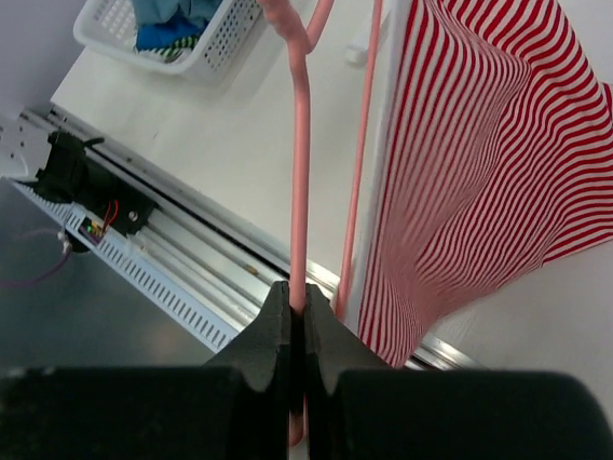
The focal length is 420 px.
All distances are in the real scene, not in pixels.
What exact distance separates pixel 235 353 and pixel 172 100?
0.675 metres

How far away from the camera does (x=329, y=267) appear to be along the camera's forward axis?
1.711 feet

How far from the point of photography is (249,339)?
90 mm

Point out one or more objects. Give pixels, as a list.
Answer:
- pink rod [299,175]
- striped cloth [493,163]

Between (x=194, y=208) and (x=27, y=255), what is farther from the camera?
(x=27, y=255)

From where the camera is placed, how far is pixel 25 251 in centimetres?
70.5

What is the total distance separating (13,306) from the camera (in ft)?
2.229

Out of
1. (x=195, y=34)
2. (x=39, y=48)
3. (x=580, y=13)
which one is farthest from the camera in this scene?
(x=39, y=48)

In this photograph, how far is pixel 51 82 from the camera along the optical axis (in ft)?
2.714

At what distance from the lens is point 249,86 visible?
636 millimetres

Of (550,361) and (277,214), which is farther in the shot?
(277,214)

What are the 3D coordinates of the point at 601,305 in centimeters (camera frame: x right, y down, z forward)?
(29.4, 7.5, 41.8)

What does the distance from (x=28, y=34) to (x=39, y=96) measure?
0.383 ft

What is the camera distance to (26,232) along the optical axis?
2.345ft

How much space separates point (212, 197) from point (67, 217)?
0.273 metres

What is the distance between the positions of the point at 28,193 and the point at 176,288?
0.371 m

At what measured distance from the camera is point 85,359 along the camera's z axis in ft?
1.983

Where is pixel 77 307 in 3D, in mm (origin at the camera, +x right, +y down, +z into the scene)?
(-349, 118, 635)
